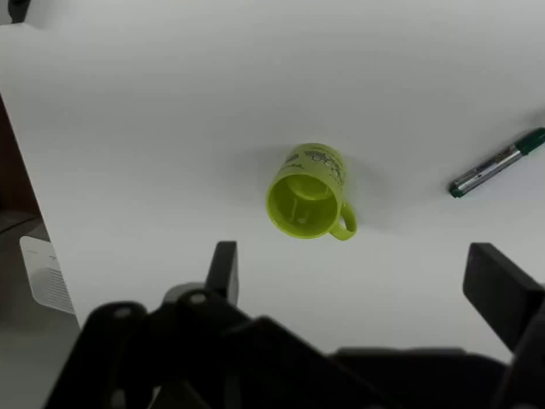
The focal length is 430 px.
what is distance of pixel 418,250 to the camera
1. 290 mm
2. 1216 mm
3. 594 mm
3.
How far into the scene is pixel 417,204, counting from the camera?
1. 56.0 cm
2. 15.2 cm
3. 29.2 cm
1.
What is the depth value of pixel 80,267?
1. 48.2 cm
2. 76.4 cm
2.
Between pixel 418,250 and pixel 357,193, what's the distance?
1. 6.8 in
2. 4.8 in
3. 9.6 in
2.
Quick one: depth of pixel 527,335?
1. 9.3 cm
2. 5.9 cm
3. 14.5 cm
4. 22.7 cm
1.
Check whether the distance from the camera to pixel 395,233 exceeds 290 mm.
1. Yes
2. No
1.
